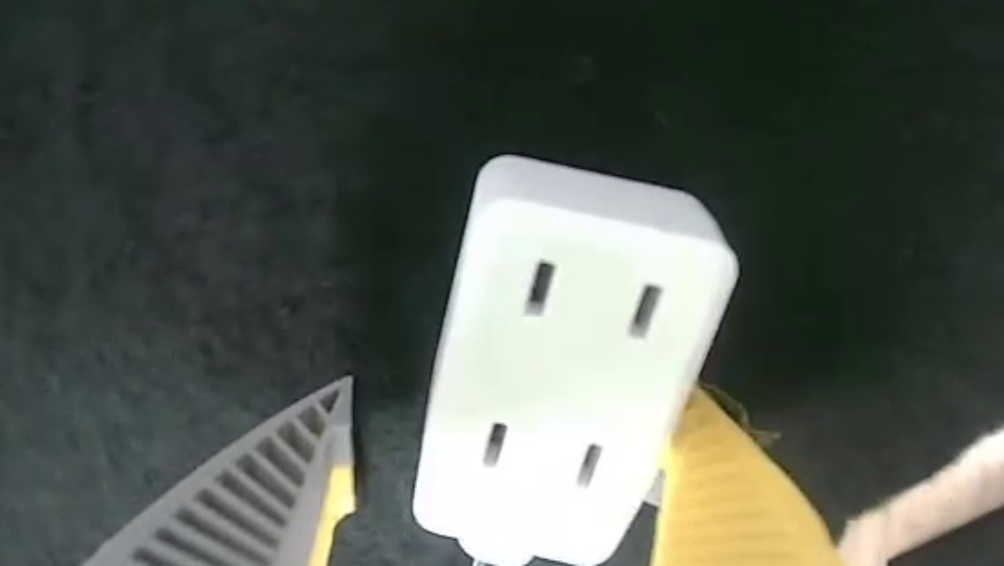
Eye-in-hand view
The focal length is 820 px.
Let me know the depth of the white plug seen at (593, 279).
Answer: The white plug seen at (593, 279) has a depth from the camera of 0.097 meters.
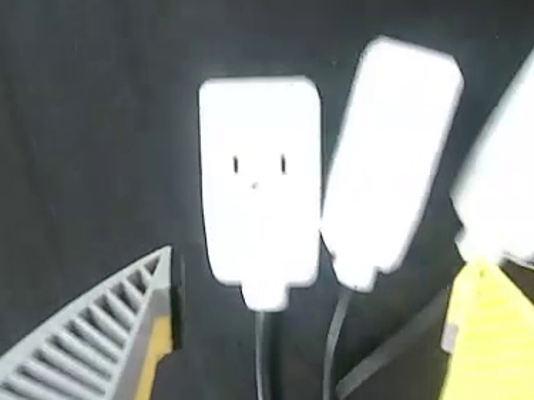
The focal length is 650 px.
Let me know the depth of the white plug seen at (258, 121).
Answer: The white plug seen at (258, 121) has a depth from the camera of 0.159 meters.
